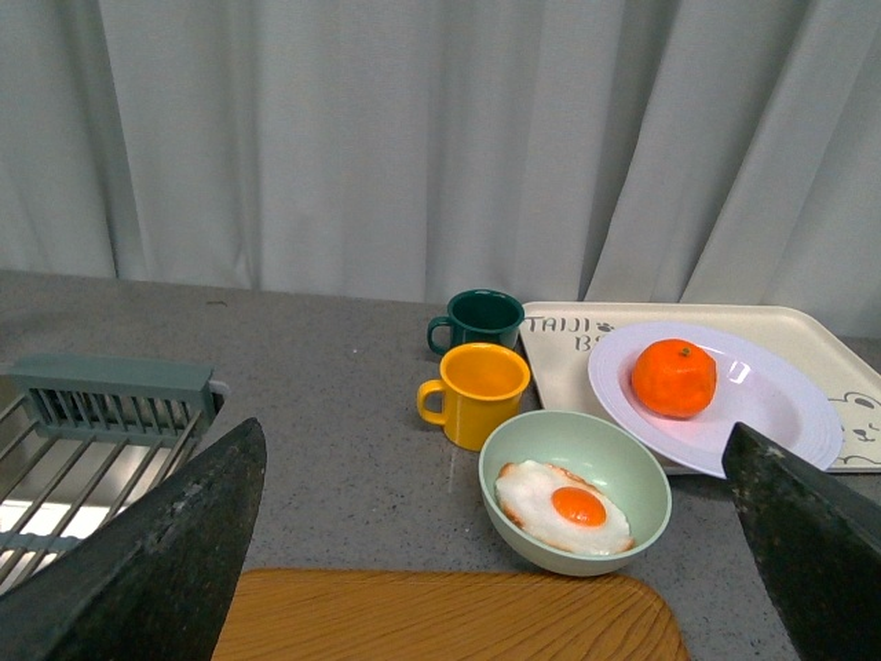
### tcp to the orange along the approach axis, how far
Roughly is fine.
33 centimeters

